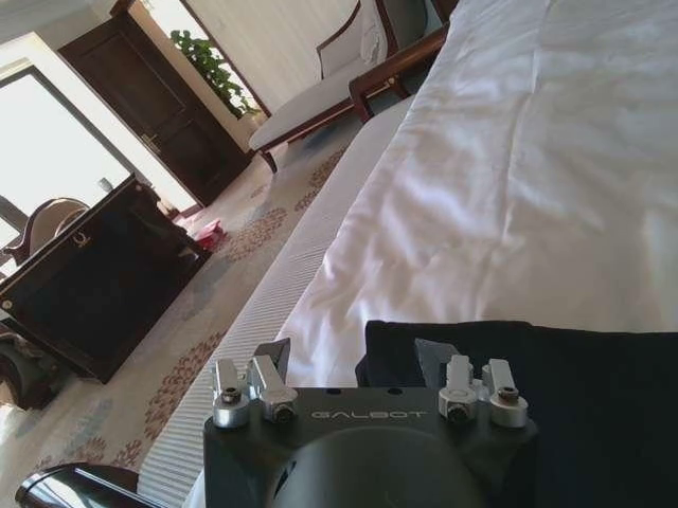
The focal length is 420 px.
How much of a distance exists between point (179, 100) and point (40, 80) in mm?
1327

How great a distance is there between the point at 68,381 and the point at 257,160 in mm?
3011

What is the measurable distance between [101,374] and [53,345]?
1.035ft

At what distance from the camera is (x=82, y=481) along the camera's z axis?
0.665m

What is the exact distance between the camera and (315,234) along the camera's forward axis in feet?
3.679

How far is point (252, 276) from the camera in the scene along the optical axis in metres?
2.391

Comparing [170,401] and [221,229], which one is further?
[221,229]

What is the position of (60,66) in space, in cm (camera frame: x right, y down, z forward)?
(-265.9, -187.2, 399.8)

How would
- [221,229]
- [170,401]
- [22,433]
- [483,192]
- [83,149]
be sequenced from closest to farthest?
[483,192] → [170,401] → [22,433] → [221,229] → [83,149]

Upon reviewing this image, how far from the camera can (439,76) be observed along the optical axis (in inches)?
35.97

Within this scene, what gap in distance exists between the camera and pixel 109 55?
4163mm

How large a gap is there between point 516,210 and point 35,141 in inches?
196.00

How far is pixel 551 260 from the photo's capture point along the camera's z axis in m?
0.320

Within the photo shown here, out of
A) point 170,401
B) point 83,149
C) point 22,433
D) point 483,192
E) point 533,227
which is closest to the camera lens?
point 533,227

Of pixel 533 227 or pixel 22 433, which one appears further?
pixel 22 433

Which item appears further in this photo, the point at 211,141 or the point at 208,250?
the point at 211,141

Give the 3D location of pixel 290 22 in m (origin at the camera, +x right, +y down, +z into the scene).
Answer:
(-0.383, -2.071, 3.619)

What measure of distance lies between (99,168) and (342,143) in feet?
9.484

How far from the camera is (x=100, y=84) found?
4086mm

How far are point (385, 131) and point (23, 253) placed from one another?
3.836m

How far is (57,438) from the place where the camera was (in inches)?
92.98

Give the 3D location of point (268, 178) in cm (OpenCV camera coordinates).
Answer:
(-62.6, -75.9, 394.8)

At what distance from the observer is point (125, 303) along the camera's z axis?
2.815 meters
